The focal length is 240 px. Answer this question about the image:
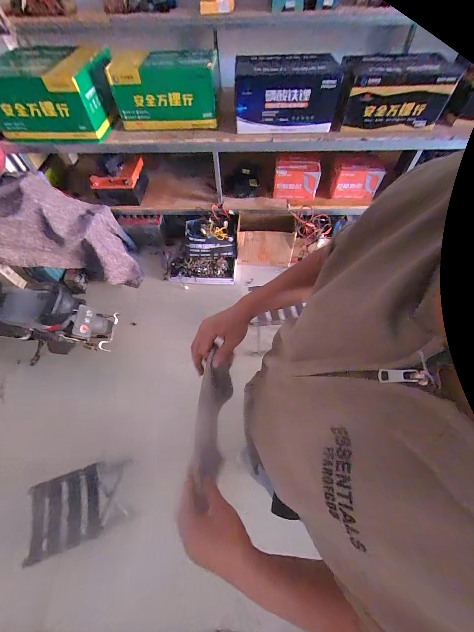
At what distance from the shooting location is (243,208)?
1.801 metres

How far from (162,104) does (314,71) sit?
2.625 feet

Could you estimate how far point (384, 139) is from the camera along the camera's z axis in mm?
1306

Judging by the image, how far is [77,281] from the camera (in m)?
1.757

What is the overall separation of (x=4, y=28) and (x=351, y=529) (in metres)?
2.325

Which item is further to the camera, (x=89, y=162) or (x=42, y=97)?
(x=89, y=162)

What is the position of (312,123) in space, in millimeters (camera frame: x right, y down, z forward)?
(402, -1025, 1273)

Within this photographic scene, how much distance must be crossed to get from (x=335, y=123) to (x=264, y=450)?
1592 millimetres

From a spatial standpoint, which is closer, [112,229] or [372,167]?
[372,167]

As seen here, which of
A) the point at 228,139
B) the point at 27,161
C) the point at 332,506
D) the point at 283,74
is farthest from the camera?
the point at 27,161

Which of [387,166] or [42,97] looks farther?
[387,166]

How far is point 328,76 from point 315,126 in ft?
0.621

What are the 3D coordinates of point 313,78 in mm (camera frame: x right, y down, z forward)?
(361, -1115, 1125)

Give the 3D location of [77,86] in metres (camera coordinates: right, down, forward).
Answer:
(-0.790, -1.138, 1.188)

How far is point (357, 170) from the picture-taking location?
1.507 m

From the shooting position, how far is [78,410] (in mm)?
1881

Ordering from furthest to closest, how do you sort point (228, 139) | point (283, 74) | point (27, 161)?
point (27, 161)
point (228, 139)
point (283, 74)

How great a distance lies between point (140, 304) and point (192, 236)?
31.27 inches

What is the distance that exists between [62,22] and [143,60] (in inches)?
20.76

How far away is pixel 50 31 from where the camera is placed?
126.2cm

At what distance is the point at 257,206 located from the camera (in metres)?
1.765

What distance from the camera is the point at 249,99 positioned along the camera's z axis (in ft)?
4.064

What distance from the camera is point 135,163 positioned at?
1.710 meters
